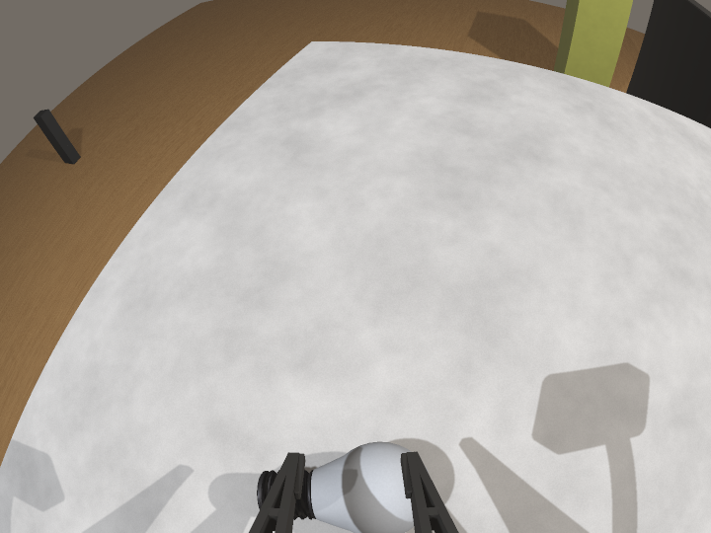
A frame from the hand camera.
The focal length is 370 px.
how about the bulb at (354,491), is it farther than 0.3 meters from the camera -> no
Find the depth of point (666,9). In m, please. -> The camera is 0.700 meters from point (666,9).
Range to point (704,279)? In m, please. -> It's 0.204 meters away.
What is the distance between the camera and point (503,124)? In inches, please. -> Roughly 12.7 inches.
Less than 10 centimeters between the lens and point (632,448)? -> no
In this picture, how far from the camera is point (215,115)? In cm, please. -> 197.4 centimeters, roughly.
